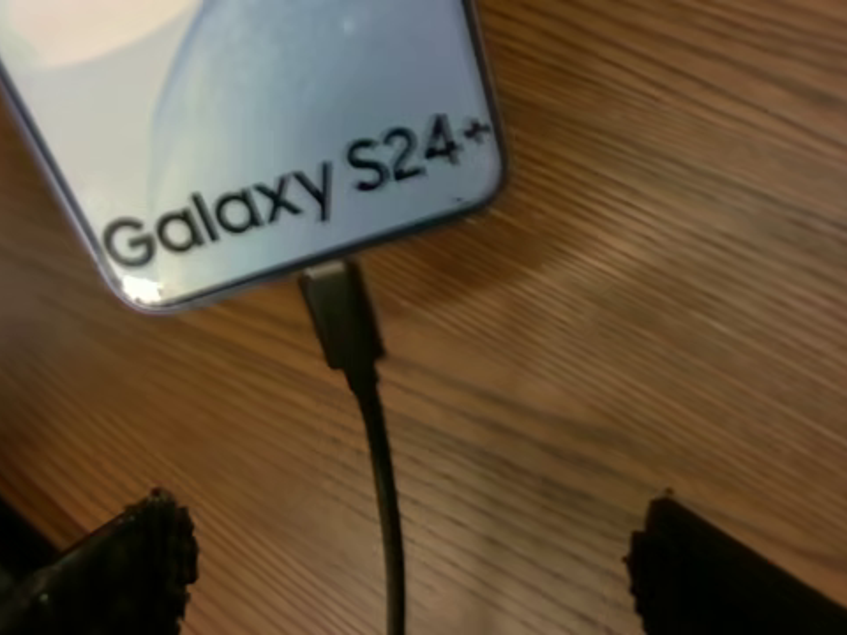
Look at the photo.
Lateral offset direction of the phone at <262, 133> relative to the TCP: left or right?
(1) left (2) right
(1)
